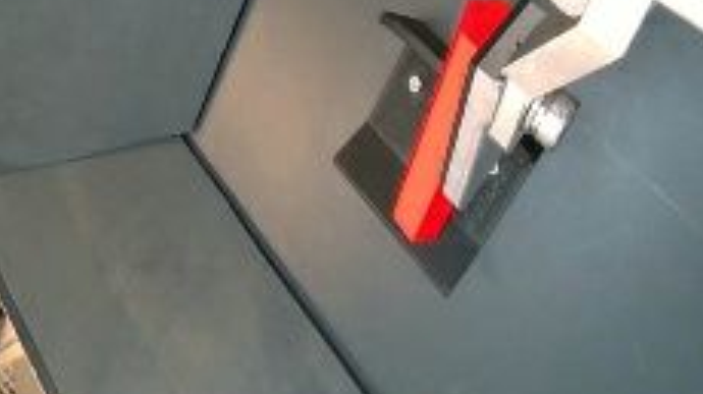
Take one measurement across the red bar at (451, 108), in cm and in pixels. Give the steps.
Actual size ≈ 15.0 cm
Edge pixels: (413, 242), (483, 2)
Size in the image = √((483 − 413)² + (242 − 2)²) = 250 px
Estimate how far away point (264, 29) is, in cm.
45.5
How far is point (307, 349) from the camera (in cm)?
43.5
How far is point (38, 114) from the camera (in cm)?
48.3
